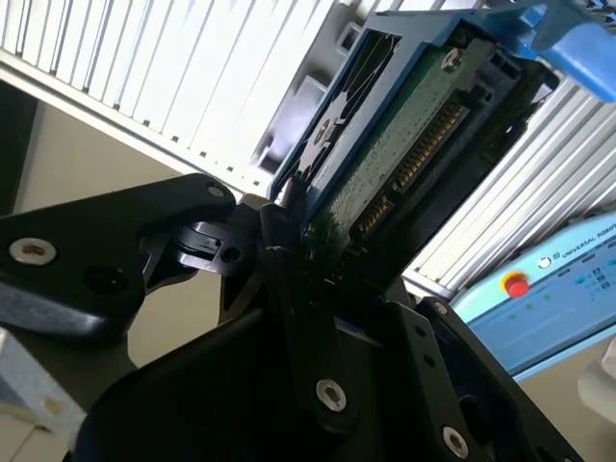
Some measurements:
| which nearer pixel 424,112 or pixel 417,402 | pixel 417,402 |
| Distance (pixel 424,112, pixel 487,374) (m) | 0.071 |
| lens-to-pixel 526,58 distance (m) | 0.086 |
